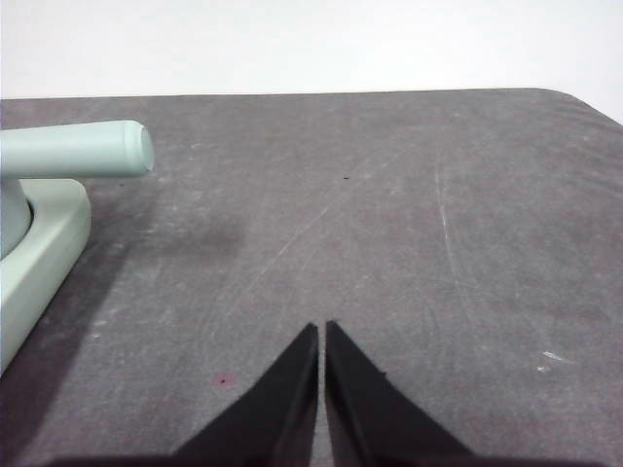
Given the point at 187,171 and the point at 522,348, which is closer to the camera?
the point at 522,348

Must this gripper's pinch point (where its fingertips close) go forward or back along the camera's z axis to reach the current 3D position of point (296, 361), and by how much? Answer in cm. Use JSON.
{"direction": "back", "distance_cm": 2.6}

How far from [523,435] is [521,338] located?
0.224 feet

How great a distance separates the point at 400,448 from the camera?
0.068 m

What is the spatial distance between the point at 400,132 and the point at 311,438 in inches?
19.48

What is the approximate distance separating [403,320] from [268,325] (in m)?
0.088

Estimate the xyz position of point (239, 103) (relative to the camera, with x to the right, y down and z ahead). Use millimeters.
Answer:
(-118, -191, 651)

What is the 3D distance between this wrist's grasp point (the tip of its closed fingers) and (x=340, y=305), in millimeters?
176

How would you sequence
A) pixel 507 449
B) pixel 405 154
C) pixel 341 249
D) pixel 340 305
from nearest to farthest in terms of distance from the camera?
pixel 507 449, pixel 340 305, pixel 341 249, pixel 405 154

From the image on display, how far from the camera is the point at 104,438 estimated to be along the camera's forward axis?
0.219 metres

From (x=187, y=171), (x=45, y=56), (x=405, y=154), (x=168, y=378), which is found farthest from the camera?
(x=45, y=56)

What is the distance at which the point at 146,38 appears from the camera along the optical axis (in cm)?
64.0

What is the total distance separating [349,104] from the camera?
650 millimetres

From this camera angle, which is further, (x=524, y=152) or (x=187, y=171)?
(x=524, y=152)

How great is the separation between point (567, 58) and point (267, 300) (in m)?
0.665

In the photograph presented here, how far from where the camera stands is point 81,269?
0.327 meters

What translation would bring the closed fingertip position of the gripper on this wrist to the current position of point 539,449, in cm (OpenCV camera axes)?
(10.7, 7.7, 9.3)

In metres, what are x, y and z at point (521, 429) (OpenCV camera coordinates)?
(0.102, 0.101, 0.224)

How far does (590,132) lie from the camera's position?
1.842 ft

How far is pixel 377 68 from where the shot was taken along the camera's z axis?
687 millimetres

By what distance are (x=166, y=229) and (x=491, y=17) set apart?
577 millimetres

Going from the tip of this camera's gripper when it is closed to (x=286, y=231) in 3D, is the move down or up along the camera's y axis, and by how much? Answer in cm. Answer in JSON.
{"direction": "up", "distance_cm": 3.1}

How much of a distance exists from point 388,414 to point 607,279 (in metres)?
0.316

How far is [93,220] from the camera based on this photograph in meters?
0.383

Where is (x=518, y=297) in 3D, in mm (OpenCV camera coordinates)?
(138, 45, 306)

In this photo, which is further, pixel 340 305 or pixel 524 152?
pixel 524 152

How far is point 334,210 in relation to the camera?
39.9cm
